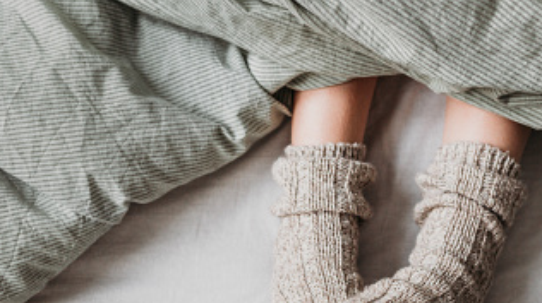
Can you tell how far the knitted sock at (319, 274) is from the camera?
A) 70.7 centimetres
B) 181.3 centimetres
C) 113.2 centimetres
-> C
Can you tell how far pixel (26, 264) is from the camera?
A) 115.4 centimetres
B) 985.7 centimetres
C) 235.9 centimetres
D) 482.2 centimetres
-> A
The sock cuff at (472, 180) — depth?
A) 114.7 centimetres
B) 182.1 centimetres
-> A
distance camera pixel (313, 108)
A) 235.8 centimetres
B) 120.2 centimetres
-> B
